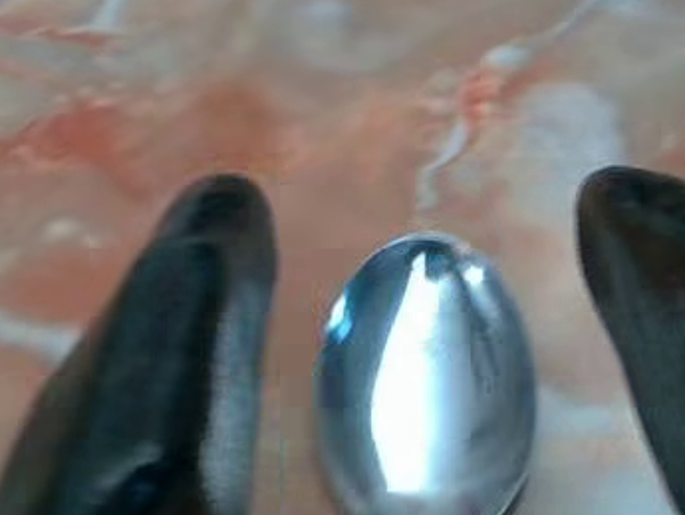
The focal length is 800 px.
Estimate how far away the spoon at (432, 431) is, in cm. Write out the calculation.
Physical size ≈ 3.7 cm
Edge pixels: (314, 431), (535, 431)
Size in pixels = 535 − 314 = 221 px
Distance from the camera = focal length × physical size ÷ size in pixels = 800 × 3.7 ÷ 221 = 13.4 cm
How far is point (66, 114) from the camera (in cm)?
22.1
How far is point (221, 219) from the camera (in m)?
0.084
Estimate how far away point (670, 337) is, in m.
0.079
